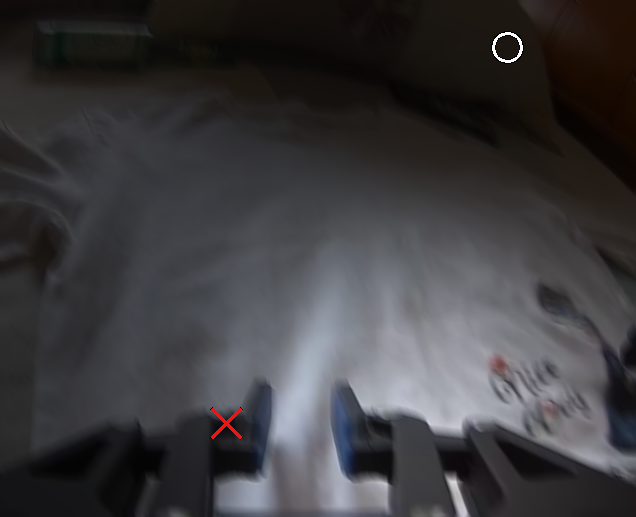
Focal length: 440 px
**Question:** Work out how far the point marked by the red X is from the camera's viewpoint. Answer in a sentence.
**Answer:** I'd say 3.8 inches.

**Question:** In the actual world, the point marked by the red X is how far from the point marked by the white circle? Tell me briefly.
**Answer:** Approximately 27.4 inches.

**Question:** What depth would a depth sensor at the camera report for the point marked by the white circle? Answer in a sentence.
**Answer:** It's 23.1 inches away.

